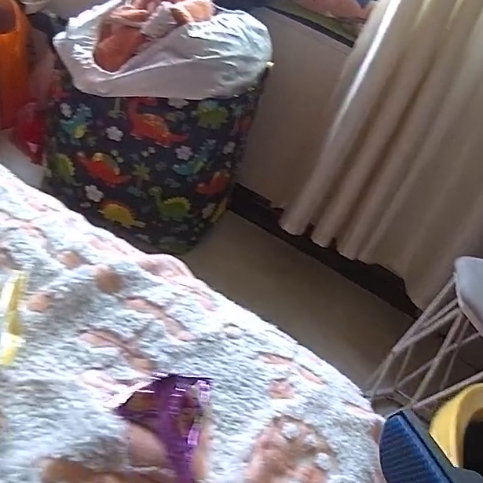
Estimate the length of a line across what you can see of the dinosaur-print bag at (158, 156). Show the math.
True size ~ 50.0 cm
Edges: (44, 152), (238, 160)
Apparent size = sqrt((238 - 44)**2 + (160 - 152)**2) = 194 px
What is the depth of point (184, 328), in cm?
29.8
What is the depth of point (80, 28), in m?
0.973
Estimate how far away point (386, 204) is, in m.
1.202
